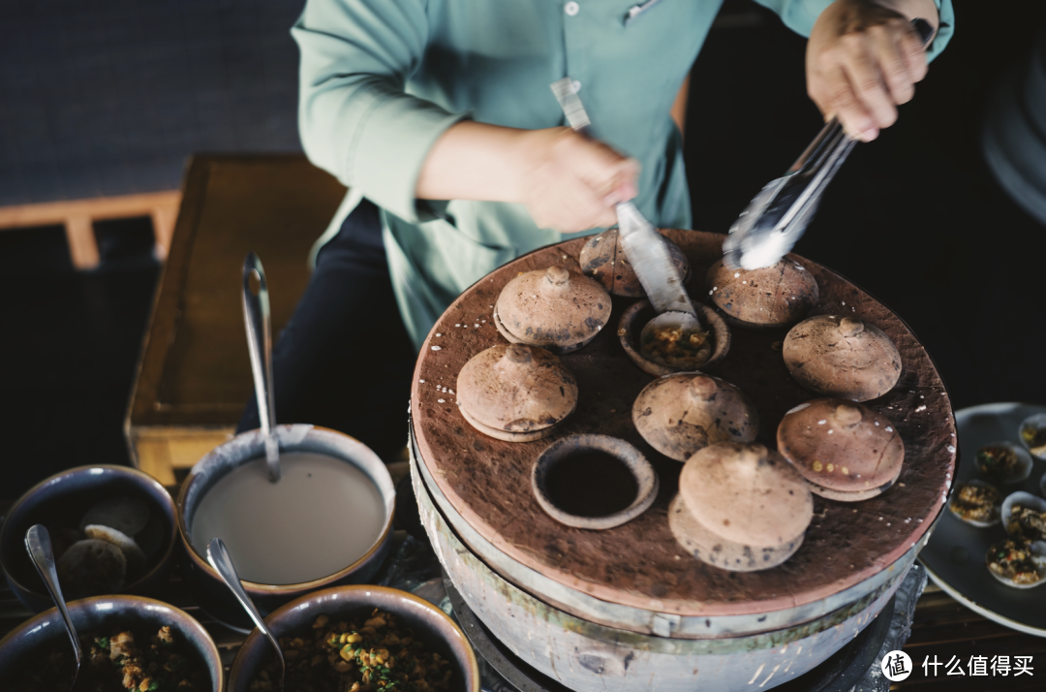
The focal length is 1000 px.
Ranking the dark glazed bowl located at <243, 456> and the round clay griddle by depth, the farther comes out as the dark glazed bowl.
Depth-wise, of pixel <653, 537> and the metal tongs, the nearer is pixel <653, 537>.
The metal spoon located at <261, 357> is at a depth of 84.0 cm.
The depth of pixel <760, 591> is 61.9 cm.
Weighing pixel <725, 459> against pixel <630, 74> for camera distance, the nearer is pixel <725, 459>.
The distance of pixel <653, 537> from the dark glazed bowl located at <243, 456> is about 38.0 cm.
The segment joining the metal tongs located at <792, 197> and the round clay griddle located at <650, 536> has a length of 28.6 cm.
